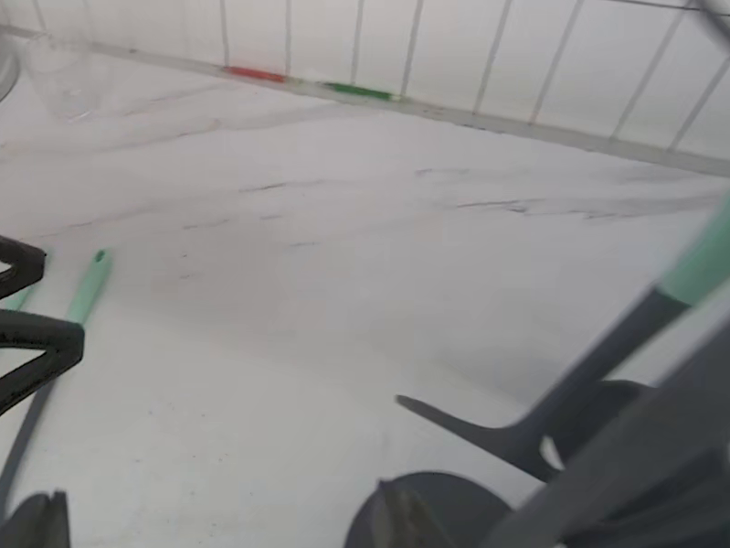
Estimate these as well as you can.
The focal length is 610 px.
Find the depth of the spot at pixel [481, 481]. Roughly 49.8 centimeters from the viewpoint.
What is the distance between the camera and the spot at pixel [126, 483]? Depth: 45.8 centimeters.
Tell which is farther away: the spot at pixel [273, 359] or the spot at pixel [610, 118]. The spot at pixel [610, 118], by depth.
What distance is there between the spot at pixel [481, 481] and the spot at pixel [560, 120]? Looks like 36.8 centimeters.
